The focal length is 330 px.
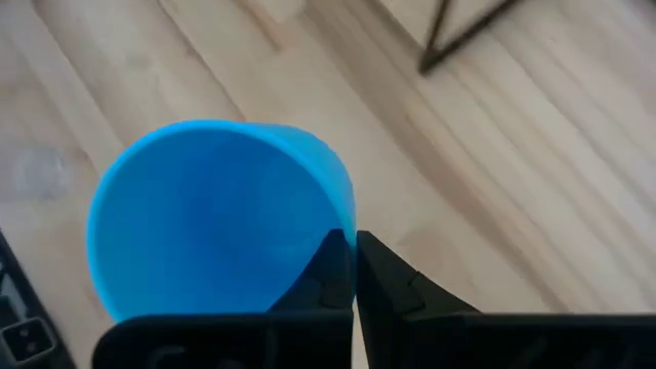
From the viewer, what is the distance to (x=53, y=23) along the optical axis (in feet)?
1.402

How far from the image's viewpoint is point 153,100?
39.7cm

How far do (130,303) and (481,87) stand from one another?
353 millimetres

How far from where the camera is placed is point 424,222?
1.121 feet

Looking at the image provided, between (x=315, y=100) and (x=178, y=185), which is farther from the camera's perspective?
(x=315, y=100)

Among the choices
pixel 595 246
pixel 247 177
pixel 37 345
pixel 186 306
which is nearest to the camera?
pixel 186 306

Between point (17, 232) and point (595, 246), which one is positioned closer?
point (595, 246)

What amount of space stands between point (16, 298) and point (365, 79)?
1.586 feet

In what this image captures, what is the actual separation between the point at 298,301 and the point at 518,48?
0.380 m

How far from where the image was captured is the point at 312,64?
37.1 centimetres

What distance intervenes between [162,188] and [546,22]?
39.5 cm

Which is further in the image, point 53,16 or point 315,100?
point 53,16

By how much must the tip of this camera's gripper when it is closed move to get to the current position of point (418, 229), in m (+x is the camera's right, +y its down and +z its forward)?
(0.085, 0.026, 0.233)

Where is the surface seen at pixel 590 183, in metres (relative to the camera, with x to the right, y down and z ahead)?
(0.258, -0.002, 0.321)

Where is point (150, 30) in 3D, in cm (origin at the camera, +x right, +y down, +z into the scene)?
(-21.5, -19.1, 40.5)

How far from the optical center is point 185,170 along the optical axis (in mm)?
132

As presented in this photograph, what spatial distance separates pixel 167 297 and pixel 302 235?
66 millimetres

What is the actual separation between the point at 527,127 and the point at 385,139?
0.463 ft

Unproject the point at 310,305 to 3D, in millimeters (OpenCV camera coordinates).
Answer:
(-3, 22, 61)

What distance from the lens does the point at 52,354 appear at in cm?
37.5

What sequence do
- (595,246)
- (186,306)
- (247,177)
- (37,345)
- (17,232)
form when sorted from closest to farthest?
(186,306) → (247,177) → (595,246) → (37,345) → (17,232)

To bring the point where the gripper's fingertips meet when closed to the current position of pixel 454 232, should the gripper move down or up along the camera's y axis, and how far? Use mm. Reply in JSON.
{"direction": "down", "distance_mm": 28}

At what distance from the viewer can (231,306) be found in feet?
0.443

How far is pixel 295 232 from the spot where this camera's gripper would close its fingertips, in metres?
0.062

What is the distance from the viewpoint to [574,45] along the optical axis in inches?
13.06

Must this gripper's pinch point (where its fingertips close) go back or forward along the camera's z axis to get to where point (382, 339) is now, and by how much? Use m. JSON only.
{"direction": "back", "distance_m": 0.036}

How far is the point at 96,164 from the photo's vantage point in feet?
1.320
